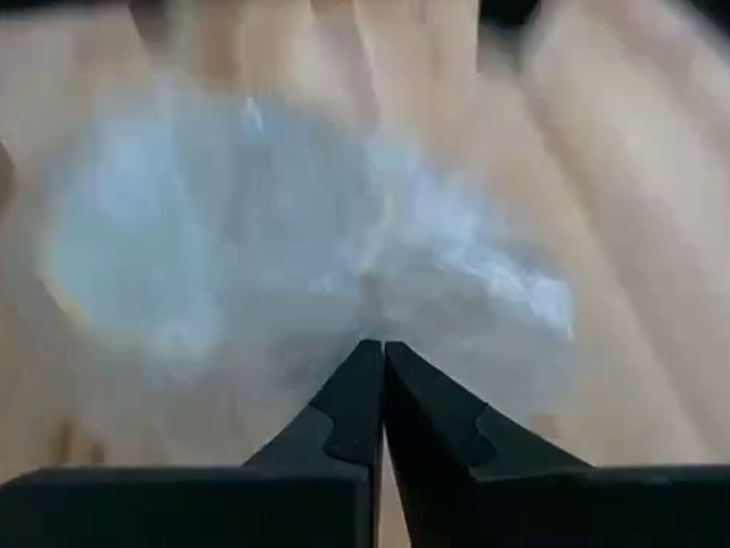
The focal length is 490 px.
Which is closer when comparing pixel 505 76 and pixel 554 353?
pixel 554 353

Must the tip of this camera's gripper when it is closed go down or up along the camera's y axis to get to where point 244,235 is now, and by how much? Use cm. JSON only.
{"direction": "up", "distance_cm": 4.0}

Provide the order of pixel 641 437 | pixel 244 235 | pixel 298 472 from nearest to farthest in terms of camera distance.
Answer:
pixel 298 472, pixel 641 437, pixel 244 235

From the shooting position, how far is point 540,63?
335mm

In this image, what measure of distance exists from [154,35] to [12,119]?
4.91 inches

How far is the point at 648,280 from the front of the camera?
0.225 metres

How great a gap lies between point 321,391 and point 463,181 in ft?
0.692

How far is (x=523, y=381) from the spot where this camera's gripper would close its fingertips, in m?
0.107

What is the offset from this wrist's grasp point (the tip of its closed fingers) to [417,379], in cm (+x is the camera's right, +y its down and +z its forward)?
(0.5, -0.2, -2.5)

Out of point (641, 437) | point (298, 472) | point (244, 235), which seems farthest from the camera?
point (244, 235)

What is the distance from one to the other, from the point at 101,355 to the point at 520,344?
0.179 metres

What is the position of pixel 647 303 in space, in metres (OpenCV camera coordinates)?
(0.121, 0.013, 0.217)

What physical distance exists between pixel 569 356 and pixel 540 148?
132 mm

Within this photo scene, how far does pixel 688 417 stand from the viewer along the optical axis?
0.612 ft

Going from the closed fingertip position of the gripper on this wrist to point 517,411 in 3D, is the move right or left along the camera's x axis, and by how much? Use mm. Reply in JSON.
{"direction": "right", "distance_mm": 53}

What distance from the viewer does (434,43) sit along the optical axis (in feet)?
1.161

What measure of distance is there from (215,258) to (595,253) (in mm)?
180

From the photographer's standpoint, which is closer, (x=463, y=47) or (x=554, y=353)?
(x=554, y=353)

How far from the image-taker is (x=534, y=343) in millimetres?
207

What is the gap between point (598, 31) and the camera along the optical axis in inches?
14.10

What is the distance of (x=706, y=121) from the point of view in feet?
0.957

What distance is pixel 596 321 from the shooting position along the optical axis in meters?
0.213

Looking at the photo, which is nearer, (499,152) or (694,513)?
(694,513)

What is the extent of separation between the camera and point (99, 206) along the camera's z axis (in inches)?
10.26

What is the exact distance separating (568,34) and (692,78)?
86 millimetres

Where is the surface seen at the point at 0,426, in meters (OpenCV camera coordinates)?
(-0.145, 0.061, 0.186)

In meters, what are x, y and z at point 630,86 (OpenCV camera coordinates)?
(0.165, -0.117, 0.315)
